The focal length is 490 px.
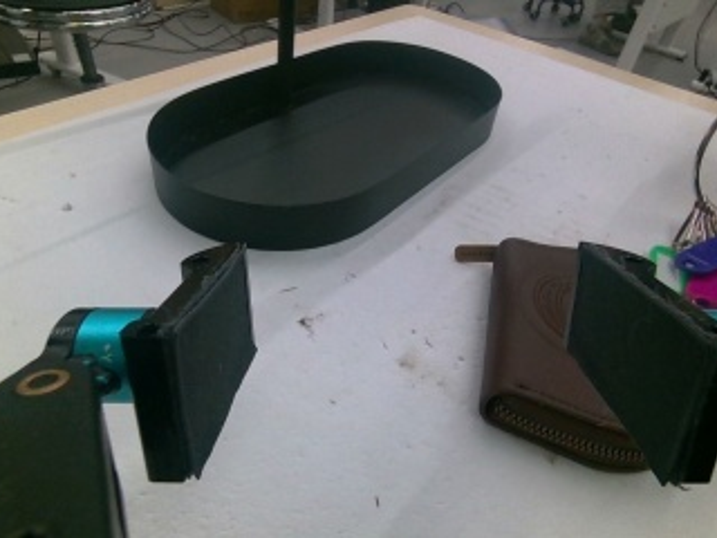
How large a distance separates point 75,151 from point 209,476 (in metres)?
0.245

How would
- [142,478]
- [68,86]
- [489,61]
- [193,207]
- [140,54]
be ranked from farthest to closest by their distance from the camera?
[140,54] > [68,86] > [489,61] > [193,207] > [142,478]

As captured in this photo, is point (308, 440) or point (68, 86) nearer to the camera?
point (308, 440)

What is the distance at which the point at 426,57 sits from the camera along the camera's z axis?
1.448ft

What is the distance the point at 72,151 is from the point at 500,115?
334mm

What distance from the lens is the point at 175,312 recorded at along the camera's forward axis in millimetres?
77

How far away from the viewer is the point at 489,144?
1.255 ft

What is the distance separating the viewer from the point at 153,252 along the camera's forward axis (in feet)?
0.837

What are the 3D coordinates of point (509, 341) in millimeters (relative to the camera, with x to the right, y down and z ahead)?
(63, 30, 201)

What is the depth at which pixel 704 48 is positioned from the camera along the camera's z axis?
2.613 m

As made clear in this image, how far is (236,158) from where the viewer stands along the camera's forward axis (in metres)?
0.328

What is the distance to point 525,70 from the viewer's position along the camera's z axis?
1.692 ft

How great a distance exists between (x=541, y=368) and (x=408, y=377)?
0.055 meters

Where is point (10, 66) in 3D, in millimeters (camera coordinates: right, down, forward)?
(-1200, -699, 1687)

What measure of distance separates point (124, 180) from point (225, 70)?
0.641 feet

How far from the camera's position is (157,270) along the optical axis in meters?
0.246

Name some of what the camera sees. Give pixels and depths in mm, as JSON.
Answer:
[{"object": "pouch", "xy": [536, 337], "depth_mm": 202}]

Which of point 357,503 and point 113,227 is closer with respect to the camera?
point 357,503
